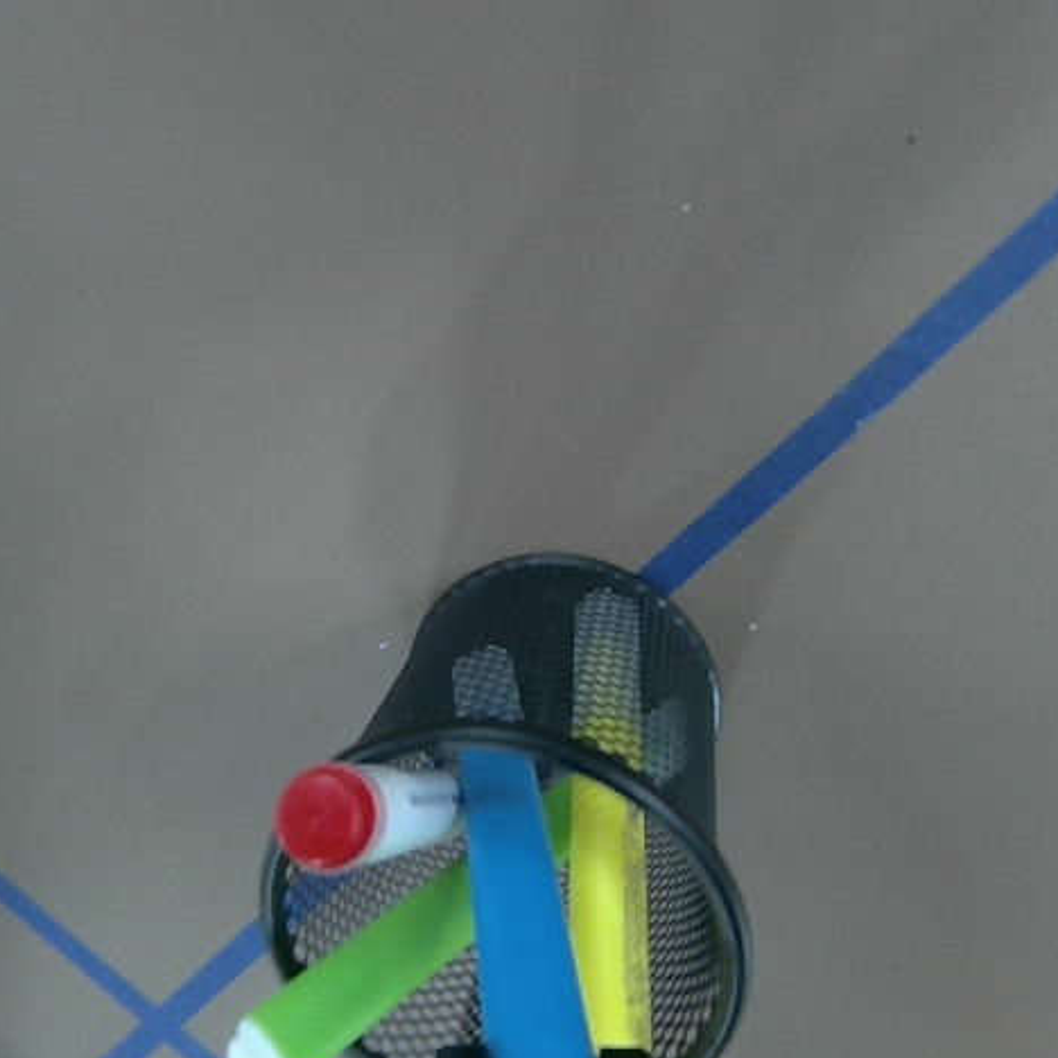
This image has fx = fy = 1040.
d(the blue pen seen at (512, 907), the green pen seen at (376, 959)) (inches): 1.0
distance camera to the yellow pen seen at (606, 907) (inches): 7.5
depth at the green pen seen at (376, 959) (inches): 6.6
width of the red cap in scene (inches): 0.6
